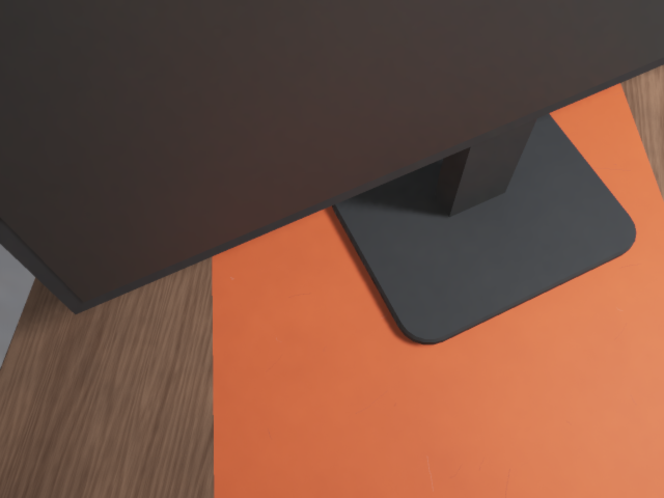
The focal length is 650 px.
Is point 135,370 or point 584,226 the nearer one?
point 135,370

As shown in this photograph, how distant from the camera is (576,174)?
0.56 metres

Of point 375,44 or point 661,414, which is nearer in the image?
point 375,44

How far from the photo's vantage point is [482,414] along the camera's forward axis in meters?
0.48

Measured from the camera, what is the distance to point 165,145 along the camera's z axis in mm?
293

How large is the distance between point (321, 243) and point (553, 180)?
20.8cm

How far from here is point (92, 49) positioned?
23.2 cm

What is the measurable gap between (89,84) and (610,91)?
519mm

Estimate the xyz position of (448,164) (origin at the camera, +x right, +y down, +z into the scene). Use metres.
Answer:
(0.090, -0.065, 0.501)

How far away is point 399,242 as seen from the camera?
53.5cm

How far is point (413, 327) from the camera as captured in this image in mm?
502

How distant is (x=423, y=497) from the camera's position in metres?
0.46

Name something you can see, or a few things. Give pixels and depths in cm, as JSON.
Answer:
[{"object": "monitor", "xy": [309, 128], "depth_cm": 33.1}]

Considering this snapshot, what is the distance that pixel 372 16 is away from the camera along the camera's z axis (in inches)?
11.13

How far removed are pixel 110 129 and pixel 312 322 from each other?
0.28m

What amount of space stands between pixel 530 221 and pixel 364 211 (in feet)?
0.46

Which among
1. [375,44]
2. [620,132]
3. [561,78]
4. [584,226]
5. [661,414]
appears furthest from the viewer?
[620,132]

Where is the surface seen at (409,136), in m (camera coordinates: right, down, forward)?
(0.046, -0.066, 0.383)
